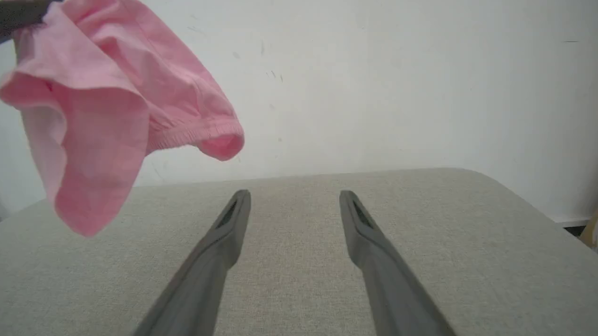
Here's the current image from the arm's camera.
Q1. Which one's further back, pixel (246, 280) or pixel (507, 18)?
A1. pixel (507, 18)

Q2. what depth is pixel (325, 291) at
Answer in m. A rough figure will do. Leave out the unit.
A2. 0.24

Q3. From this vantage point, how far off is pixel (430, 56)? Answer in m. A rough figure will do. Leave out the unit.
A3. 0.50

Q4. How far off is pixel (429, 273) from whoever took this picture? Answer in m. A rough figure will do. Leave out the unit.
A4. 0.25

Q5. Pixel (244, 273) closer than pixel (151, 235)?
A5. yes

